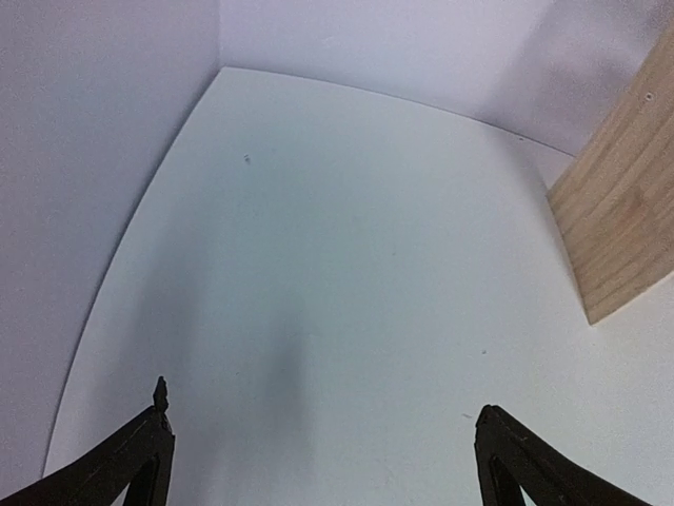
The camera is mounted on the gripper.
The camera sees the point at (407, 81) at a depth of 49.4 cm.
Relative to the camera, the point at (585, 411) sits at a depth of 26.7 cm.
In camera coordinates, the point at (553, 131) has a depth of 52.0 cm.
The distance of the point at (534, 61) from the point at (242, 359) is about 54.9 cm.
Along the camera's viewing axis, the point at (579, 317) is 33.0 cm out.
